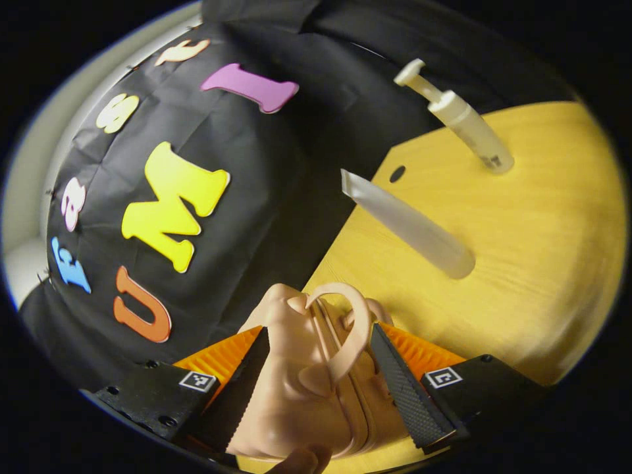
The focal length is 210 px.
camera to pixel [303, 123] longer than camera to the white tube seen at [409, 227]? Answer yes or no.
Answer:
Yes.
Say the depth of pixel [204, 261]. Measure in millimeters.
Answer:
Roughly 499 mm.
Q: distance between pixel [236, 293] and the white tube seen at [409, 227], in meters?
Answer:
Roughly 0.514 m.
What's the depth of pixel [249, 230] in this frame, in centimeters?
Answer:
Roughly 50.3 cm.
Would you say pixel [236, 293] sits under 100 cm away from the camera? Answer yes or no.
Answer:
Yes.
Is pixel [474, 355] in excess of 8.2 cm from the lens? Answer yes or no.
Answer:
Yes.
